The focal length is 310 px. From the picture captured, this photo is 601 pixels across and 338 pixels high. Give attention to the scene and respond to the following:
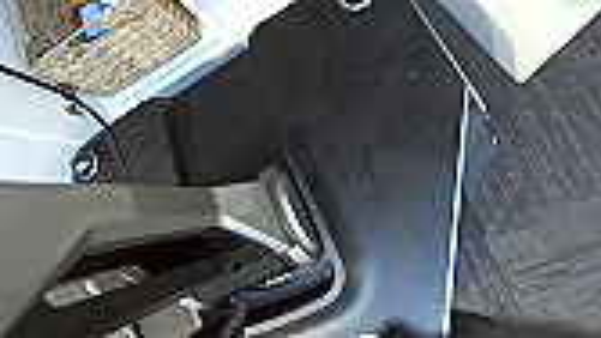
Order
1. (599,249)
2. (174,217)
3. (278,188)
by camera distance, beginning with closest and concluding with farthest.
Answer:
(174,217) < (278,188) < (599,249)

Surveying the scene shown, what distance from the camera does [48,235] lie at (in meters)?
0.14

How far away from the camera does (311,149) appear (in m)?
0.43

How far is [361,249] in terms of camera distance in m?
0.38

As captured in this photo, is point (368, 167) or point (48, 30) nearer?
point (368, 167)

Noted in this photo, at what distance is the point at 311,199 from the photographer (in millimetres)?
379

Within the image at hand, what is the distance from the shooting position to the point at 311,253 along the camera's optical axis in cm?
35.0

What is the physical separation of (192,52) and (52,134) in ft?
1.16

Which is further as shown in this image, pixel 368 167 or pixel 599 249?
pixel 599 249

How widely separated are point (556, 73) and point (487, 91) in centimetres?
11.8

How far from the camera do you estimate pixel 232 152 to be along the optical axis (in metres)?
0.50

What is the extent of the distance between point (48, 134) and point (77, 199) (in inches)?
25.54

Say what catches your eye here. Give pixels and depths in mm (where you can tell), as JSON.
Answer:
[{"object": "grey angular link", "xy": [116, 224], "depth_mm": 171}, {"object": "thin black cable", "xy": [62, 91]}]

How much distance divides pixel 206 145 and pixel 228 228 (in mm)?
290

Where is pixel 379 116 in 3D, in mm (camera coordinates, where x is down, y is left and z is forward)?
(-67, -101, 405)

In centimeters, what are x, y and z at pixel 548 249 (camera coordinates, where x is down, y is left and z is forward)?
(14.8, -45.4, 58.0)

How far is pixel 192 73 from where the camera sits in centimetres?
75.6

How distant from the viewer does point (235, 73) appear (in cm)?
55.1
